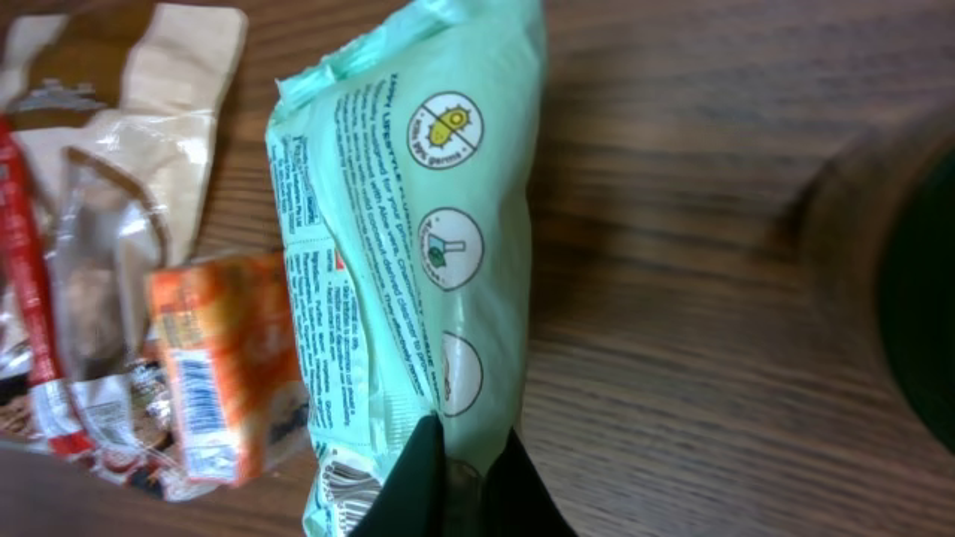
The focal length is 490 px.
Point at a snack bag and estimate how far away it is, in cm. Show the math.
Location: (217, 299)
Endpoints: (212, 261), (252, 477)
Apparent size = √((252 - 212)² + (477 - 261)²) = 220 px
Real size ≈ 7.3 cm
Distance from the camera = focal length · real size / apparent size = 490 · 7.3 / 220 = 16.3 cm
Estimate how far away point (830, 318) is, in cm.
12.9
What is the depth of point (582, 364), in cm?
15.8
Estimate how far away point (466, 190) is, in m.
0.08
